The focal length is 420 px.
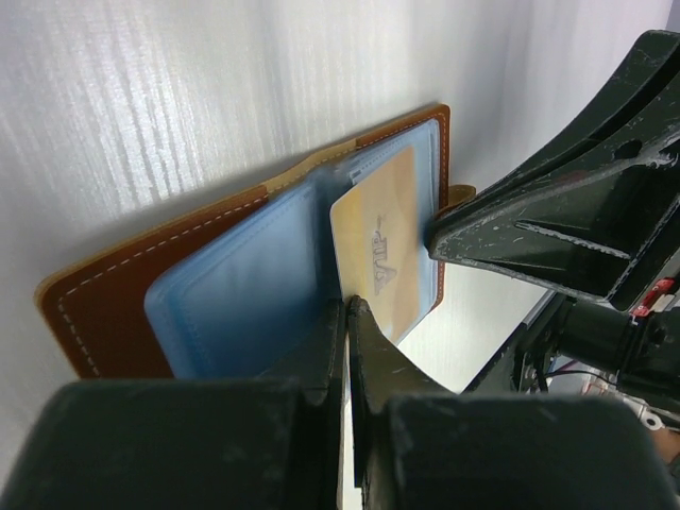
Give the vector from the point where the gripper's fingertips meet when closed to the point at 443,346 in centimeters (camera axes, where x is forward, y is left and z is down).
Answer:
(10.4, -5.9, 3.7)

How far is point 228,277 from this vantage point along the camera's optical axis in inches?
4.14

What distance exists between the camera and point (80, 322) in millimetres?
90

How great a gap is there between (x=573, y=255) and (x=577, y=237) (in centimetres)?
1.6

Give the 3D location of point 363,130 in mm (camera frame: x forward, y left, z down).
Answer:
(146, -6, -44)

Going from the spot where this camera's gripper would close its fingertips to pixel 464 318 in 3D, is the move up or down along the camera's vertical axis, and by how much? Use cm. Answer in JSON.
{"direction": "down", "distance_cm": 2.1}

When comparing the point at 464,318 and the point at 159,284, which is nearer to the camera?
the point at 159,284

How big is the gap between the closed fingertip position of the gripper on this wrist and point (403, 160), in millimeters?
57

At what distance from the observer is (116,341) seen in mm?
95

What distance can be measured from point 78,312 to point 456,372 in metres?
0.246

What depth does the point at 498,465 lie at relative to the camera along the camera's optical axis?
0.098ft

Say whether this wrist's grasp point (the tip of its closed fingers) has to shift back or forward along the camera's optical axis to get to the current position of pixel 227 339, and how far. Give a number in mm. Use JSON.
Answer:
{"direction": "back", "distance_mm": 40}

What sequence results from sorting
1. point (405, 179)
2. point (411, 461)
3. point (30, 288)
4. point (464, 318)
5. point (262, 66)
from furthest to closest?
point (464, 318), point (405, 179), point (262, 66), point (30, 288), point (411, 461)

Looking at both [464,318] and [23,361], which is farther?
[464,318]

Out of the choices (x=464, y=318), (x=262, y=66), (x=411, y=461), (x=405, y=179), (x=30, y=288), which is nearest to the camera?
(x=411, y=461)

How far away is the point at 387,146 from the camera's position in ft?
0.475

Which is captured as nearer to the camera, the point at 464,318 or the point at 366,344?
the point at 366,344

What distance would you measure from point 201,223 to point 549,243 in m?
0.144

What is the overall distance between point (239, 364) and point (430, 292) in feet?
0.377

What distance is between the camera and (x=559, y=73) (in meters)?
0.267

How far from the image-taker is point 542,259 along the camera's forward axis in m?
0.182

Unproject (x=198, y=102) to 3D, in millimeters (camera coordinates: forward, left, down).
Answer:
(100, 36, -37)

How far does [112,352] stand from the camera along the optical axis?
9.6 cm

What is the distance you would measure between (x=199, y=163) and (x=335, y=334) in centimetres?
5.6

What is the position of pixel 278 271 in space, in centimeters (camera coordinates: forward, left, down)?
(11.9, 1.9, 0.4)

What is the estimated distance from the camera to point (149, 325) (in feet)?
0.326

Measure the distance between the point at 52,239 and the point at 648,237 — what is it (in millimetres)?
195
